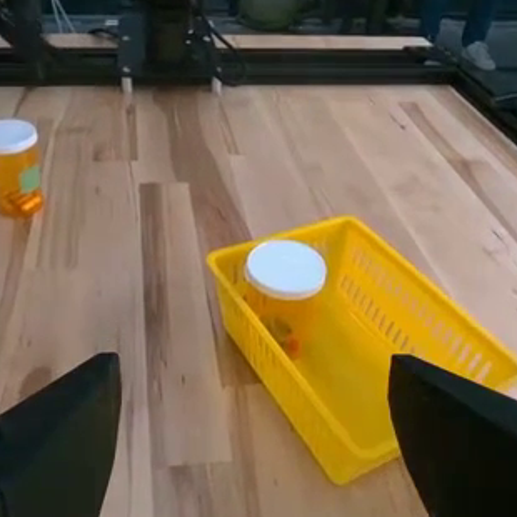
Question: To pick up the white cap at column 286, row 262, how wide is it across in cm? Tell me briefly.
Answer: Something like 4.5 cm.

Question: What's the spatial distance between the white cap at column 286, row 262 and the yellow basket at column 386, row 316 in cm? Answer in a sentence.
Answer: It comes to 9.0 cm.

